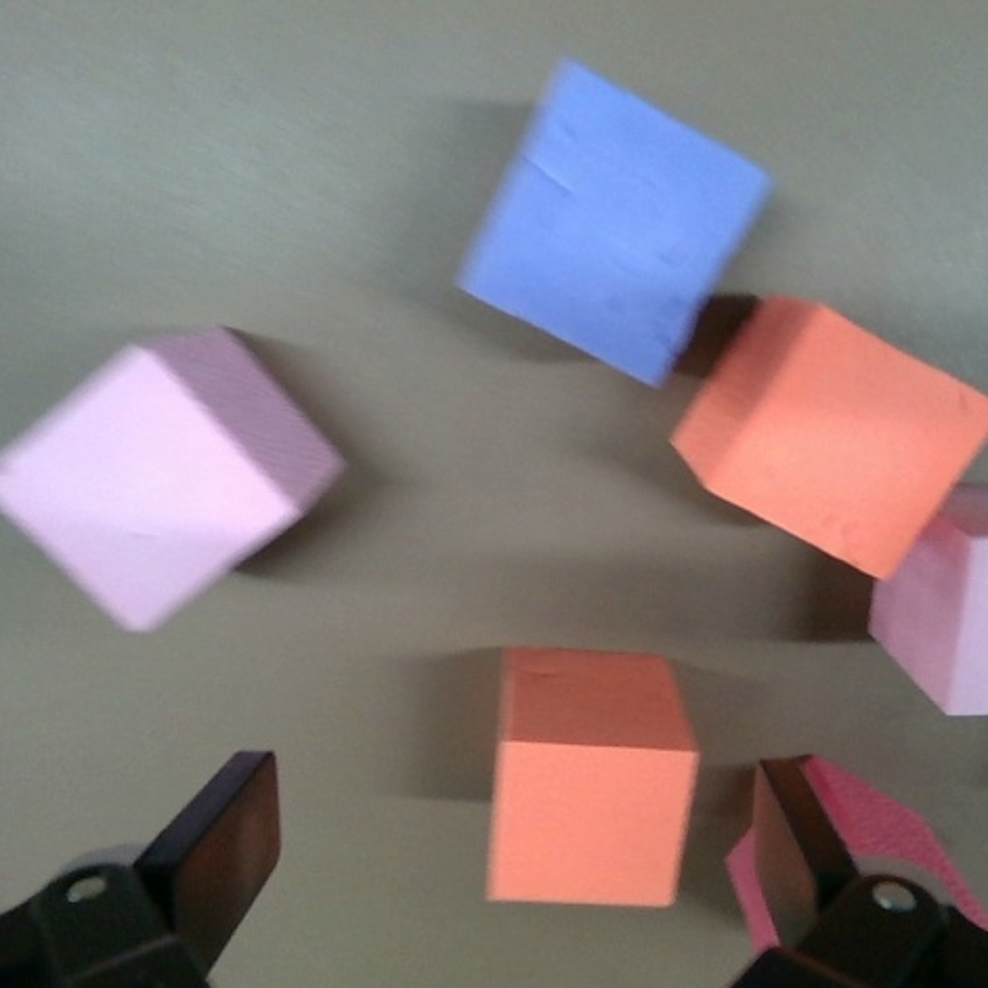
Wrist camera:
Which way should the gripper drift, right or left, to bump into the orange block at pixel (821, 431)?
right

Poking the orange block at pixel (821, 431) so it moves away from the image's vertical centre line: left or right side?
left

